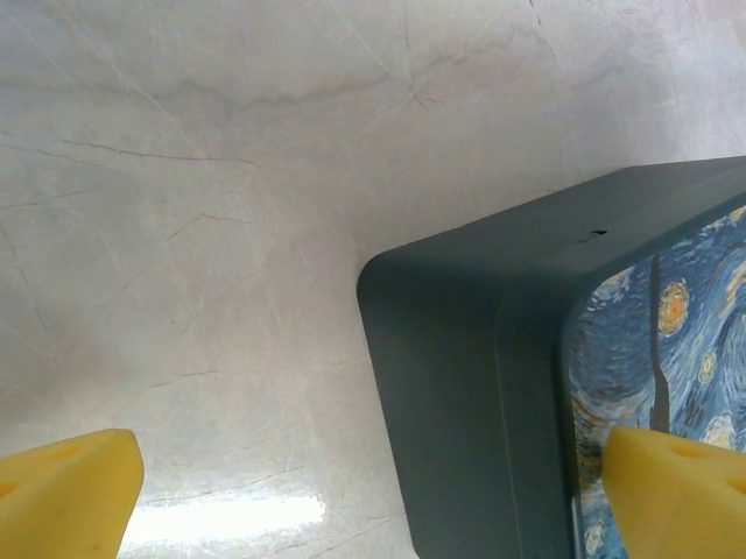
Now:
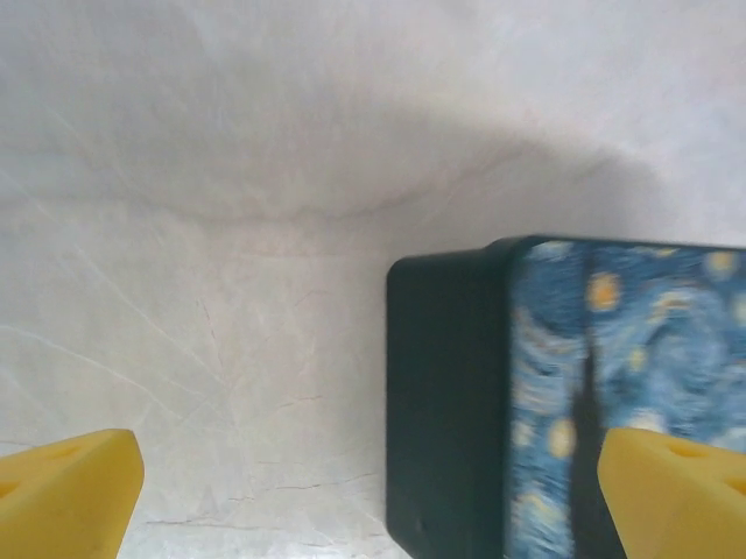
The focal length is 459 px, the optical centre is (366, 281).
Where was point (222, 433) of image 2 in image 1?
[49, 432]
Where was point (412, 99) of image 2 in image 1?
out of view
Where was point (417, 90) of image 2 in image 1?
out of view
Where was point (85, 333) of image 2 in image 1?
out of view
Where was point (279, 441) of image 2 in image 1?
[149, 438]
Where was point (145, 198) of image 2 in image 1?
out of view
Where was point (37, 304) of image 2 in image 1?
out of view
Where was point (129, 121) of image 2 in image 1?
out of view
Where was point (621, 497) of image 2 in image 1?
on the gripper
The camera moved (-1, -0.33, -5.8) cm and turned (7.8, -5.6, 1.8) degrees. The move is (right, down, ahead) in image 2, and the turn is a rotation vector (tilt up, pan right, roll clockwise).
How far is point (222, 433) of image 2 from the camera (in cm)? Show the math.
In image 1: (49, 432)
Lens distortion: small
Corrected for the turn = (49, 432) rotated by (-7.8, 5.6, -1.8) degrees = (102, 503)
Parallax in x = 102 - 222 = -120 px
Pixels from centre = 102 - 366 = -264 px
Depth = (focal length × move right - pixels from centre × move ahead) / parallax = (459 × (-1) - (-264) × (-5.8)) / (-120) = (-459 - 1531.2) / (-120) = -1990.2 / (-120) = 16.6 cm
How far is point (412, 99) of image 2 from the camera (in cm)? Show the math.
In image 1: out of view, so can't triangulate
Depth ≈ 20.2 cm
